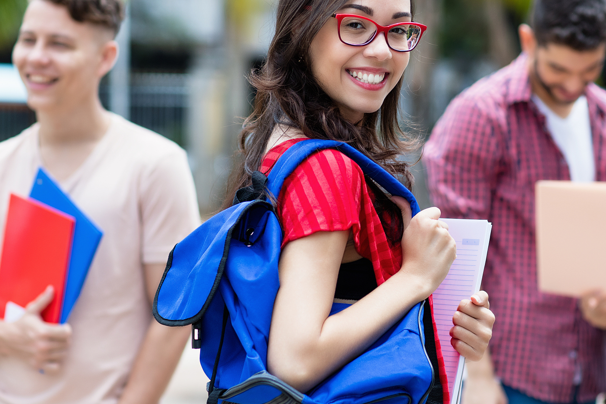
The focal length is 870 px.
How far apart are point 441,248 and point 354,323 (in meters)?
0.23

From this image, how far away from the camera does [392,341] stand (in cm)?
143

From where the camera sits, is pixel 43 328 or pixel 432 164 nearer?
pixel 43 328

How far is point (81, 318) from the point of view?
2333mm

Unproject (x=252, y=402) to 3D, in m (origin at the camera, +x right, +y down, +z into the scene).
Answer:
(-0.08, 0.32, 1.39)

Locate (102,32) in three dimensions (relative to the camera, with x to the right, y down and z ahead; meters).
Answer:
(-0.56, -0.48, 2.48)

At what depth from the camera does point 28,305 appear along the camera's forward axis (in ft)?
7.53

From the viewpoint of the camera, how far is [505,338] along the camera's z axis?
267 cm

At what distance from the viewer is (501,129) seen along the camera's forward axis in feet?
8.81

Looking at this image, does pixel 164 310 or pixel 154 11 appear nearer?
pixel 164 310

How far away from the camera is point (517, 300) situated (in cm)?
268

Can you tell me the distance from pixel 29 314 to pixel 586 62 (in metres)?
1.74

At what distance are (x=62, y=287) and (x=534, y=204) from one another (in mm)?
1435

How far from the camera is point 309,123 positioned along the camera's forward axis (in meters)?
1.59

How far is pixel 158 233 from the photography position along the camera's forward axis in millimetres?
2338

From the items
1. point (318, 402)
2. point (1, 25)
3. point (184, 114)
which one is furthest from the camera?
point (184, 114)

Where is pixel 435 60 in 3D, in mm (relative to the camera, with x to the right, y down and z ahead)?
(2867, -3065, 18690)

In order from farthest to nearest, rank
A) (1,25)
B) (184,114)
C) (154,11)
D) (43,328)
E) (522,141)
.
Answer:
(154,11)
(184,114)
(1,25)
(522,141)
(43,328)

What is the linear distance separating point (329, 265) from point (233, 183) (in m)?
0.38

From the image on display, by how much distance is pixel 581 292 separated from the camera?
99.2 inches

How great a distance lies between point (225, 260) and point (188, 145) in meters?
15.4

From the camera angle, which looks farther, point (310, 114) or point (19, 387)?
point (19, 387)

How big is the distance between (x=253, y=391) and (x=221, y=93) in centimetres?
1564
